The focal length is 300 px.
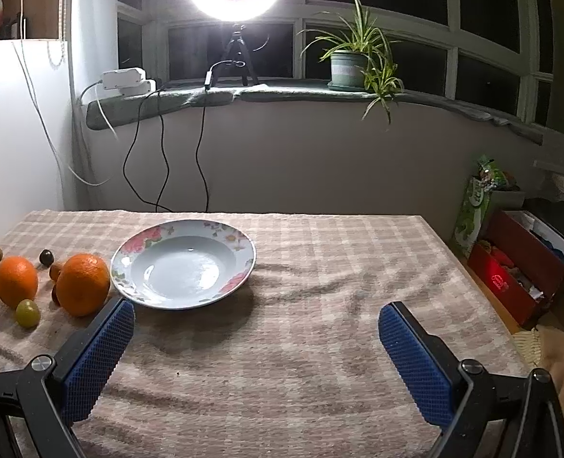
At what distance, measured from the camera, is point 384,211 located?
841 millimetres

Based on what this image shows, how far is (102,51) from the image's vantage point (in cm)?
69.6

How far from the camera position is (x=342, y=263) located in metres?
0.393

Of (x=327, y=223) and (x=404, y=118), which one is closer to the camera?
(x=327, y=223)

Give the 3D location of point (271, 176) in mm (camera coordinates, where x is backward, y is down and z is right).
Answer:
(-763, -137, -27)

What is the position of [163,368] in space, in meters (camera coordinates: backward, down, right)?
(-0.229, 0.127, -0.104)

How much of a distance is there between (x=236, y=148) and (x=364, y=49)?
1.414 ft

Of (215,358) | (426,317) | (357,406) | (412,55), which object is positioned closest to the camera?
(357,406)

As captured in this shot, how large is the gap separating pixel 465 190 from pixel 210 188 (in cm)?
79.4

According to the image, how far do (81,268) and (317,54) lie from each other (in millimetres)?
1401

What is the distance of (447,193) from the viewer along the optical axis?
0.824m

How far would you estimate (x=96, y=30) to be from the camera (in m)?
0.625

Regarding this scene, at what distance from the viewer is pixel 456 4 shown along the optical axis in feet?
3.563

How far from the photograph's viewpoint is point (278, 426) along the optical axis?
0.637 feet

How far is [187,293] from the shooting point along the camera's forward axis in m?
0.316

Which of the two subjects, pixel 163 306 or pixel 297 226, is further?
pixel 297 226

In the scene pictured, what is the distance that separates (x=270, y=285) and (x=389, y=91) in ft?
1.574

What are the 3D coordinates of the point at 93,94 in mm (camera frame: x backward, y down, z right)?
(-641, -380, -524)

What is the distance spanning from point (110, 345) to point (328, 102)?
2.342ft

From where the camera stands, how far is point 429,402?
6.7cm

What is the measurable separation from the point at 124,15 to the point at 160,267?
3.554 feet

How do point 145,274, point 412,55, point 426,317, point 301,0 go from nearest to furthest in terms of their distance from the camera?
point 426,317, point 145,274, point 301,0, point 412,55

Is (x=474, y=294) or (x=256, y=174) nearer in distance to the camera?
(x=474, y=294)
